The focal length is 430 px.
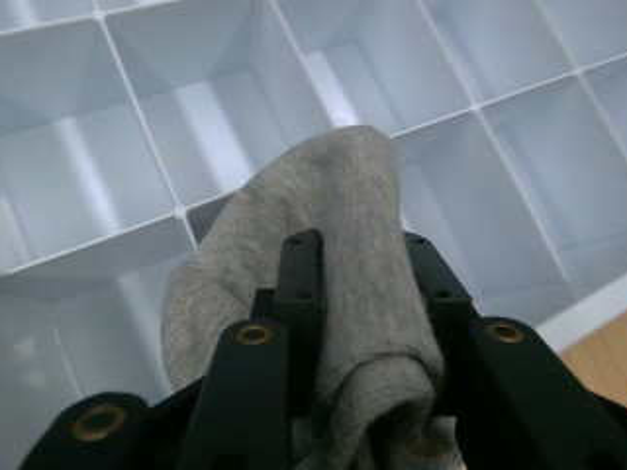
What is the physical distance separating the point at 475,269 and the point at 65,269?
0.173 m

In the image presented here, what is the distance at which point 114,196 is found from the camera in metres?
0.182

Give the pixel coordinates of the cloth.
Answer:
(345, 226)

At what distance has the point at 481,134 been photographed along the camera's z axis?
6.80 inches

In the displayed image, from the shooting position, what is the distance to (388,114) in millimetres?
222

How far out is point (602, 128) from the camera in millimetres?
188

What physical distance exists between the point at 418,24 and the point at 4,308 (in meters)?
0.188

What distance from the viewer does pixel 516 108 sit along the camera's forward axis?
0.656ft

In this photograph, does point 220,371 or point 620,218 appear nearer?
point 220,371

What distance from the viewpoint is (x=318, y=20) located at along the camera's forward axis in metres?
0.202

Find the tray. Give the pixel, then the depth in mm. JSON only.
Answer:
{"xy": [51, 155], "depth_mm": 180}

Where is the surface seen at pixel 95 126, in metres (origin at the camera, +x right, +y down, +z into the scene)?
(-0.096, -0.048, 0.187)

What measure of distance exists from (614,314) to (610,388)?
0.387 feet

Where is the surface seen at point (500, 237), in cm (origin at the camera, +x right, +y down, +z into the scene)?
(8.1, 0.1, 18.4)

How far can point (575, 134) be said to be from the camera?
0.199 m

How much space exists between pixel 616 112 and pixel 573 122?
0.050 meters

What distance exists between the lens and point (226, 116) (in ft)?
0.662

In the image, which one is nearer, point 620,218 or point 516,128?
point 620,218

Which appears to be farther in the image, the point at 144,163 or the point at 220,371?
the point at 144,163
